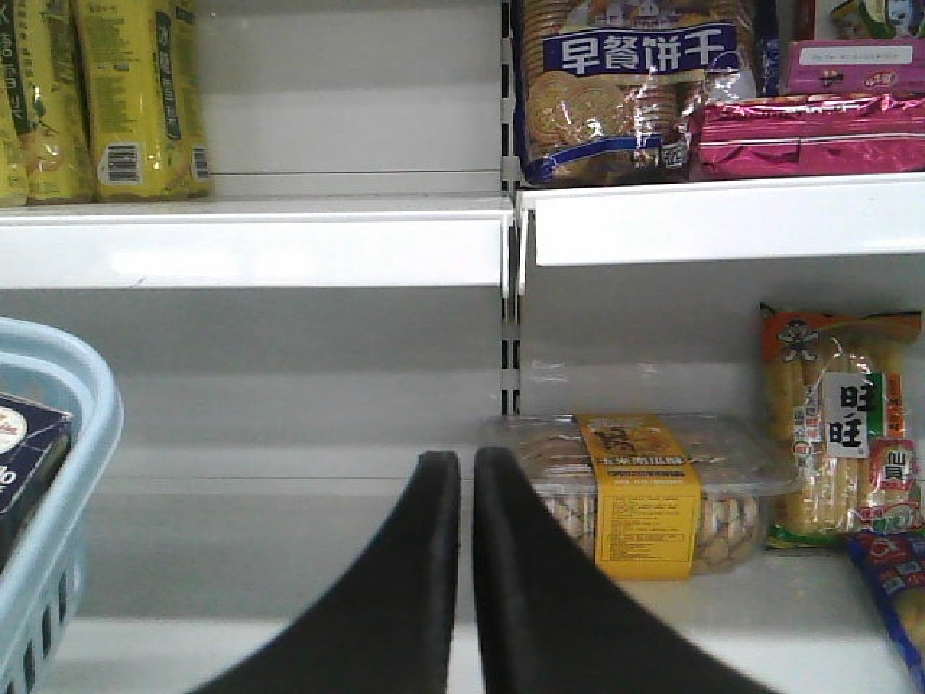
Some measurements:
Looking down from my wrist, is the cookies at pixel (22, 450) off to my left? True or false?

true

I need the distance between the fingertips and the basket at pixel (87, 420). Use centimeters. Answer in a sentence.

Measured at the fingertips, my distance to the basket at pixel (87, 420) is 23.7 cm.

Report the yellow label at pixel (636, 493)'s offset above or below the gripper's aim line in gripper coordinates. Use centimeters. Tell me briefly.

The gripper should go 22.3 cm down.

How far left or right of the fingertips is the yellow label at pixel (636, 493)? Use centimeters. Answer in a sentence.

Taken left-right from the claw, the yellow label at pixel (636, 493) is located 12.7 cm to the right.

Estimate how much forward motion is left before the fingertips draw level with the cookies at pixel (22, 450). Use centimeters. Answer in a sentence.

Moving straight along its axis, the tool tip reaches the level of the cookies at pixel (22, 450) after 13.2 cm.

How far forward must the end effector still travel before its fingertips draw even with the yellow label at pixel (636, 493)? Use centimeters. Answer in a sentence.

Along the tool axis, the yellow label at pixel (636, 493) sits beyond the tool tip by 32.6 cm.

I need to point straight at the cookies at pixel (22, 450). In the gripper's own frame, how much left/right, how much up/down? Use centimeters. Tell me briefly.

Shift 15.9 cm to the left and 6.8 cm down.

